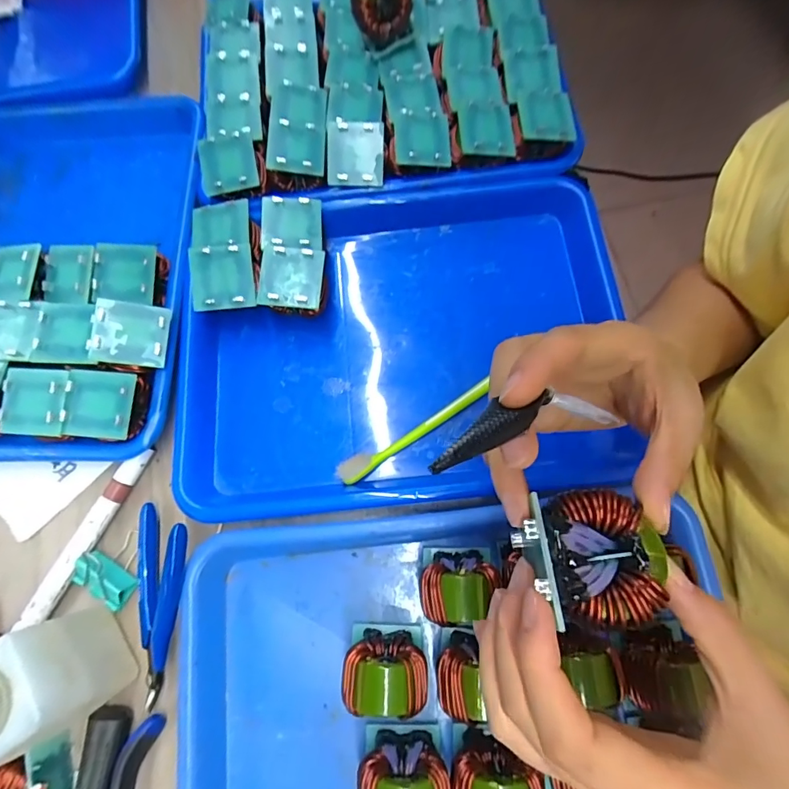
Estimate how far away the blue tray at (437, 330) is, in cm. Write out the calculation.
Edges: (179, 361), (622, 314)
Actual size ≈ 34.6 cm
Size in the image = √((622 − 179)² + (361 − 314)²) = 445 px
Focal length ≈ 430 px
Depth = focal length × actual size / size in the image = 430 × 34.6 / 445 = 33.4 cm
